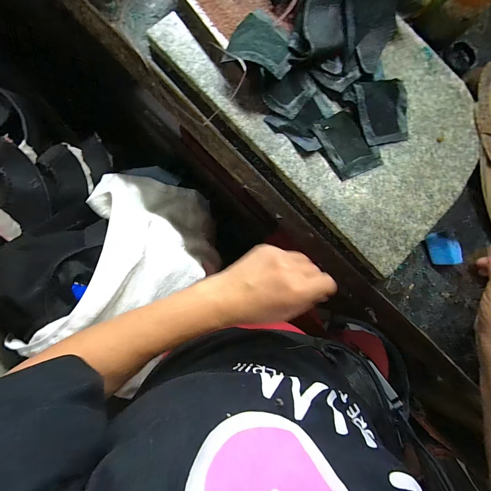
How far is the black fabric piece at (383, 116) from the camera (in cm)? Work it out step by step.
Opposite edges: (380, 80), (380, 145)
Real size ≈ 8.1 cm
Apparent size = 145 - 80 = 65 px
Focal length ≈ 280 px
Distance from the camera = focal length * real size / apparent size = 280 * 8.1 / 65 = 34.9 cm
